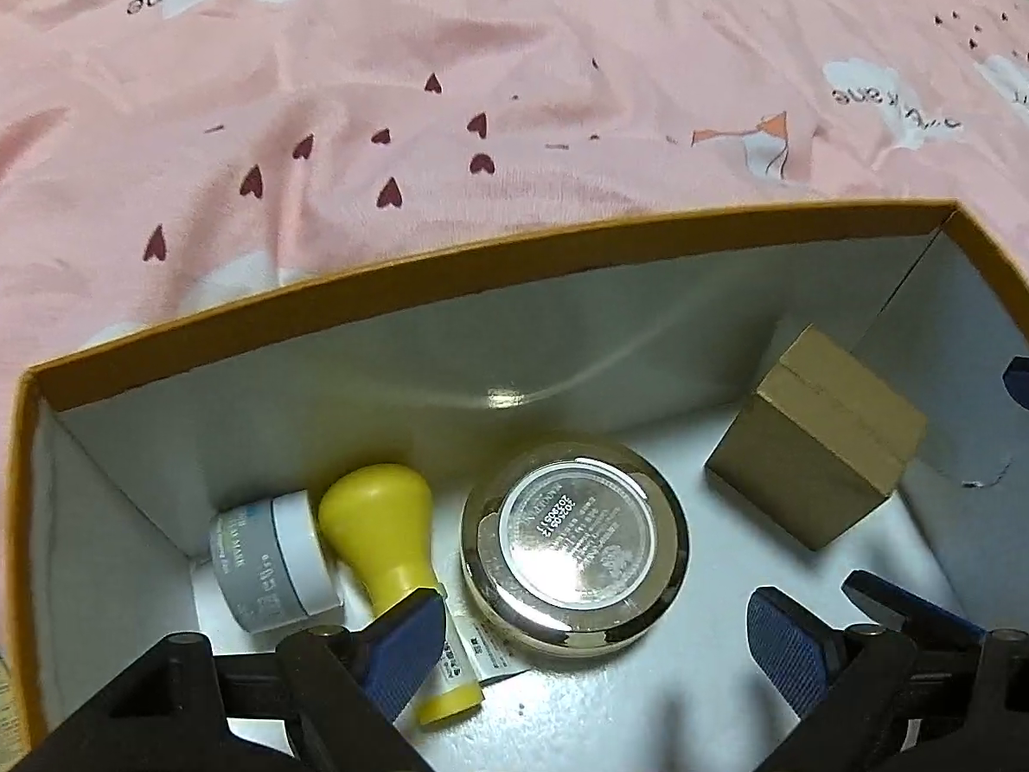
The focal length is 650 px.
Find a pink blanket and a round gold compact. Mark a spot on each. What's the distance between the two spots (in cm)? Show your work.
Pink blanket: pixel (176, 89), depth ~ 25.1 cm
Round gold compact: pixel (575, 538), depth ~ 20.6 cm
Offset across the image ~ 30.8 cm
Depth offset = 25.1 - 20.6 = 4.5 cm
Total distance = sqrt(offset across the image**2 + depth offset**2) = sqrt(30.8**2 + 4.5**2) = 31.1 cm
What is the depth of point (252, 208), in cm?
20.6
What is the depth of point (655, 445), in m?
0.25
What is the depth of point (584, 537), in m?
0.21
